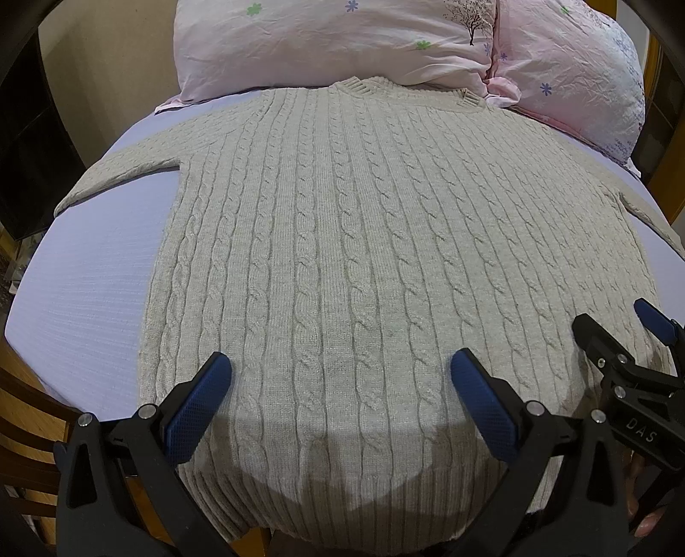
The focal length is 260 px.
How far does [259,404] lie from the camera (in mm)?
100

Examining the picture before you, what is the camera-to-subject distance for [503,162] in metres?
0.198

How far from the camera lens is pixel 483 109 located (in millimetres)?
270

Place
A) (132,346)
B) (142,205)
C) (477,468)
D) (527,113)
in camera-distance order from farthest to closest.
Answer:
(527,113)
(142,205)
(132,346)
(477,468)

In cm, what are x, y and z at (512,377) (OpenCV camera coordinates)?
(8.2, 4.7, 10.2)

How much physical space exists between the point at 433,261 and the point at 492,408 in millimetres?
86

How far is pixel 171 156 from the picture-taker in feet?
0.679

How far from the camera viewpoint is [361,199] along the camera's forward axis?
164 mm

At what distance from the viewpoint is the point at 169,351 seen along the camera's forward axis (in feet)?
0.358

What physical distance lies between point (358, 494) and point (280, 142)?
246 mm

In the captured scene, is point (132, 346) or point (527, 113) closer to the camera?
point (132, 346)

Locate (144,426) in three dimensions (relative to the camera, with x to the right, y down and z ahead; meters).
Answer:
(-0.058, 0.043, 0.052)

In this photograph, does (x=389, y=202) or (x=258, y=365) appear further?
(x=389, y=202)

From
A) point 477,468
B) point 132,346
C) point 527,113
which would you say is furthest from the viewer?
point 527,113

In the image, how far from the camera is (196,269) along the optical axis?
0.443ft

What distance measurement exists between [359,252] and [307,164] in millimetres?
90

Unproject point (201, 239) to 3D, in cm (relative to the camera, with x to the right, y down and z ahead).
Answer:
(-8.7, -2.4, 14.6)

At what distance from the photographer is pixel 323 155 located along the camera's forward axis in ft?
0.626

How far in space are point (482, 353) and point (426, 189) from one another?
116 millimetres

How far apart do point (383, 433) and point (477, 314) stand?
0.074 metres

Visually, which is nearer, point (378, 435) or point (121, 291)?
point (378, 435)

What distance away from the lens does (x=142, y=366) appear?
0.338ft

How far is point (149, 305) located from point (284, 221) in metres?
0.096
